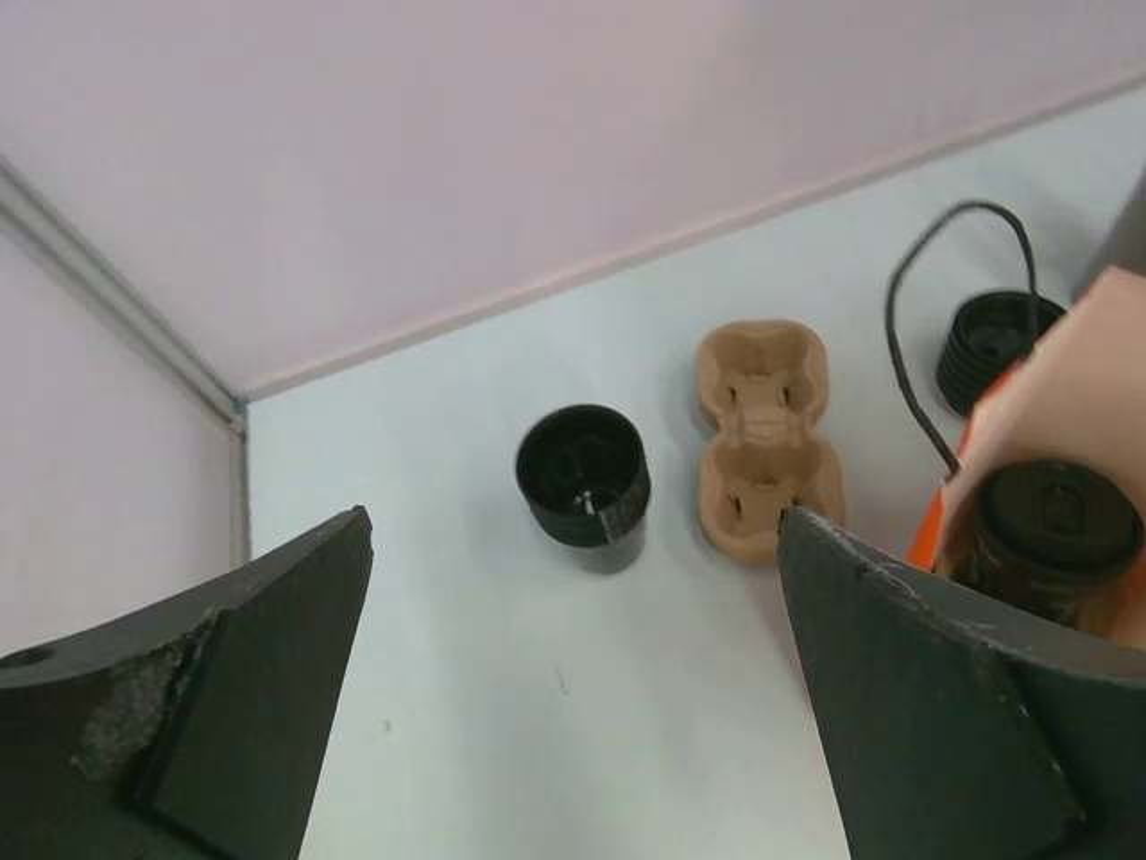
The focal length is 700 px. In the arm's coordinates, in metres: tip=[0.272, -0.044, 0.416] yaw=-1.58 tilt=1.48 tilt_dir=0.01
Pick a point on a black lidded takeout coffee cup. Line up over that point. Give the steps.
Black lidded takeout coffee cup: at (1057, 534)
Going straight down, the gripper lands at: (688, 786)
Offset right in the picture ~ 0.232 m
Offset up in the picture ~ 0.108 m
Picture right, in the arm's axes = (cos(yaw), sin(yaw)) = (cos(-1.58), sin(-1.58)) = (-0.009, -1.000)
Picture up, in the arm's axes = (-sin(yaw), cos(yaw)) = (1.000, -0.009)
Move = offset right * picture right + offset up * picture up = 0.232 * (-0.009, -1.000) + 0.108 * (1.000, -0.009) = (0.106, -0.233) m
Goal = tip + move = (0.272, -0.044) + (0.106, -0.233) = (0.378, -0.277) m
Length of the move = sqrt(0.106**2 + (-0.233)**2) = 0.256 m
Already lined up (within 0.02 m)? 0.256 >= 0.02, so no
